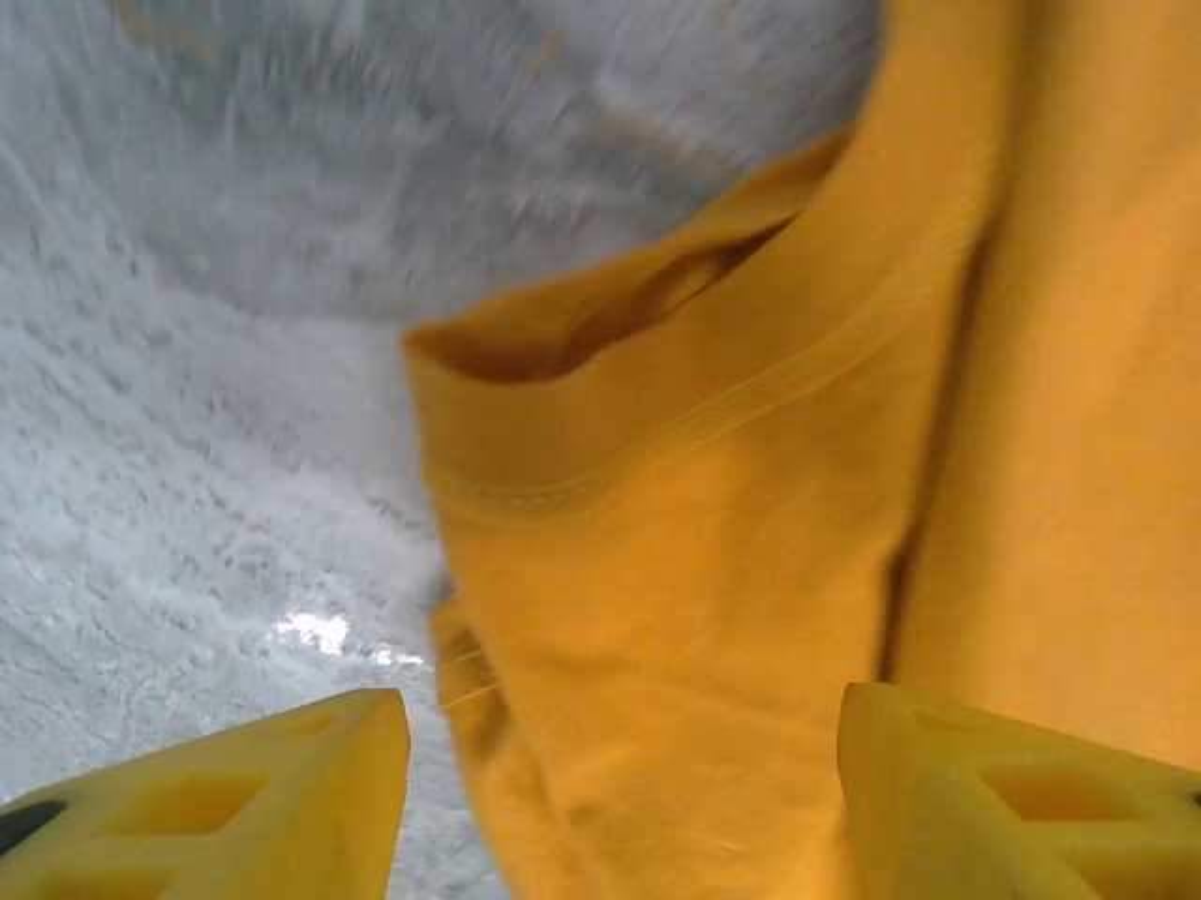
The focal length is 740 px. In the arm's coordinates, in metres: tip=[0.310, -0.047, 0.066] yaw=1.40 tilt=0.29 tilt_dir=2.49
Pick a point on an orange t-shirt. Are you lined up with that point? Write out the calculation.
Orange t-shirt: at (672, 375)
Spot straight below the gripper: (594, 622)
Gap right in the image ≈ 0.013 m
Gap up in the image ≈ 0.041 m
Image right, in the arm's axes = (cos(yaw), sin(yaw)) = (cos(1.40), sin(1.40)) = (0.170, 0.985)
Image up, in the arm's axes = (-sin(yaw), cos(yaw)) = (-0.985, 0.170)
Move = gap right * image right + gap up * image up = 0.013 * (0.170, 0.985) + 0.041 * (-0.985, 0.170) = (-0.038, 0.020) m
Target = tip + move = (0.310, -0.047) + (-0.038, 0.020) = (0.272, -0.027) m
Length of the move = sqrt((-0.038)^2 + 0.020^2) = 0.043 m
Lined up (within 0.02 m)? 0.043 >= 0.02, so no
